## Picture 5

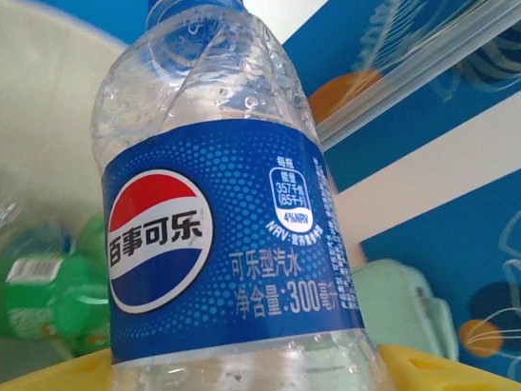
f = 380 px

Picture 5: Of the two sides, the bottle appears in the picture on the left.
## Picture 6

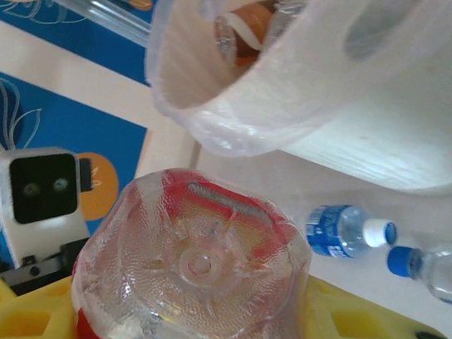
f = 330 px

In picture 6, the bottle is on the right.
